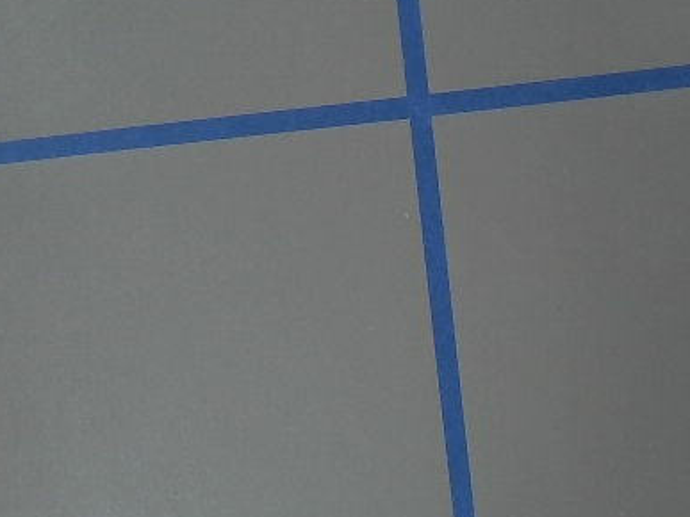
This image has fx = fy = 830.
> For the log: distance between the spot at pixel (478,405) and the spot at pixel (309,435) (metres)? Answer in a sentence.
The real-world distance between the spot at pixel (478,405) and the spot at pixel (309,435) is approximately 0.082 metres.
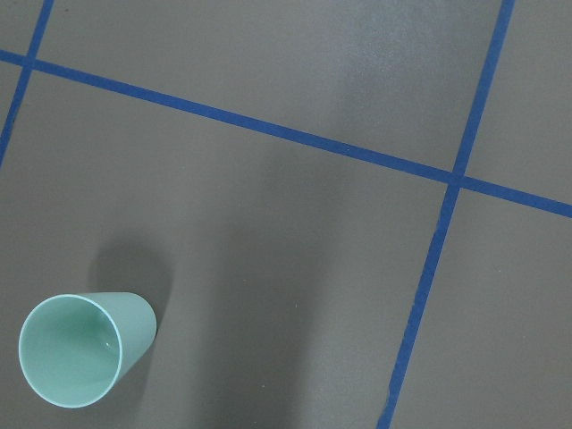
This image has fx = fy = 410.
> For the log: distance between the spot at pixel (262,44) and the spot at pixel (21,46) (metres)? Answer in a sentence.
The real-world distance between the spot at pixel (262,44) and the spot at pixel (21,46) is approximately 0.231 metres.
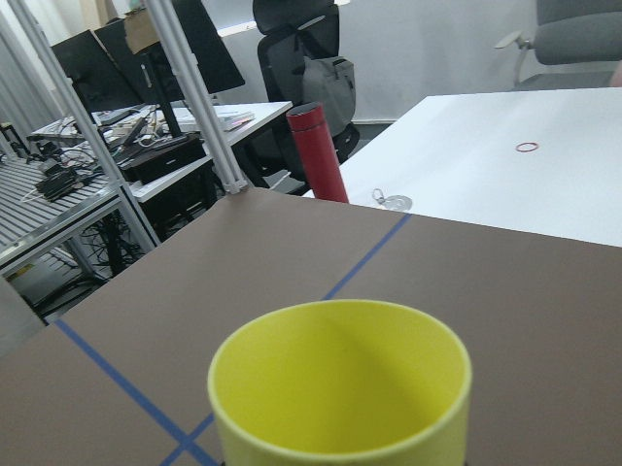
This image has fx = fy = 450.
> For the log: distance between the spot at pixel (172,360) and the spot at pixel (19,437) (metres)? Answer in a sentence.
The real-world distance between the spot at pixel (172,360) and the spot at pixel (19,437) is approximately 0.196 metres.
